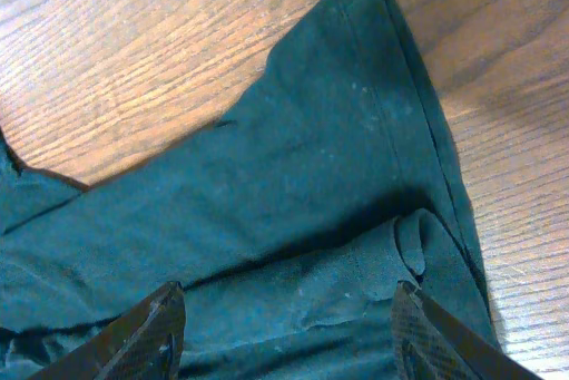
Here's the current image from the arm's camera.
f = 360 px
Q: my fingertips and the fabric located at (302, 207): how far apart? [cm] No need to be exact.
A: 12cm
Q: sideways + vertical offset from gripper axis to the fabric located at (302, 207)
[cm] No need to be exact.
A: right: 1cm; down: 4cm
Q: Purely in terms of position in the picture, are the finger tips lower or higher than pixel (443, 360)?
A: higher
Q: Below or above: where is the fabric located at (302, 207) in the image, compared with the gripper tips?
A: above
